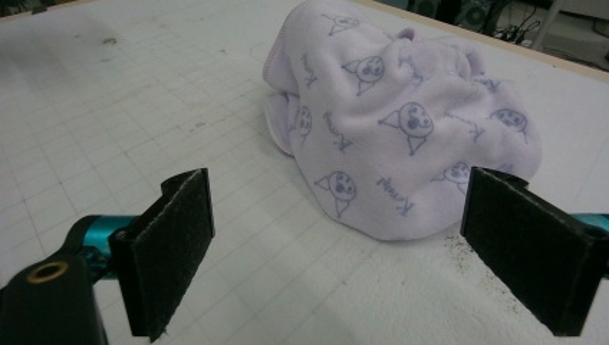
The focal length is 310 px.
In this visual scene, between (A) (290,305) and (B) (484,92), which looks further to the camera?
(B) (484,92)

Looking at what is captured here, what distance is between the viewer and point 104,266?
2.63 inches

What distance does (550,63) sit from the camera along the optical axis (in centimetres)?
35.4

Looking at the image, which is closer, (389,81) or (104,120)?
(389,81)

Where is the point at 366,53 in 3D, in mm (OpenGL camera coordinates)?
(39, 73, -191)

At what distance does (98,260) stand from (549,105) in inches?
14.70

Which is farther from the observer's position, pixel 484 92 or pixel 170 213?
pixel 484 92

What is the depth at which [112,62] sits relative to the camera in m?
0.360

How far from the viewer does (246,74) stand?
33.2 cm

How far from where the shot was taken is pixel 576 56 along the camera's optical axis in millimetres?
1576

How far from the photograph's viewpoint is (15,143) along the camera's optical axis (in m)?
0.260

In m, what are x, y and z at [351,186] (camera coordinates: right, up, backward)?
(0.030, -0.008, -0.193)

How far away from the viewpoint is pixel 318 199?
0.210 meters

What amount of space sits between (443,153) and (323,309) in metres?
0.109

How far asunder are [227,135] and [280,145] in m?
0.050

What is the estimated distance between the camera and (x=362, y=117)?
0.596 ft

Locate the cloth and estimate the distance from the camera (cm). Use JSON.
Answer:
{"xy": [401, 122], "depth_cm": 17.3}

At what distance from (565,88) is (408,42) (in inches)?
9.67
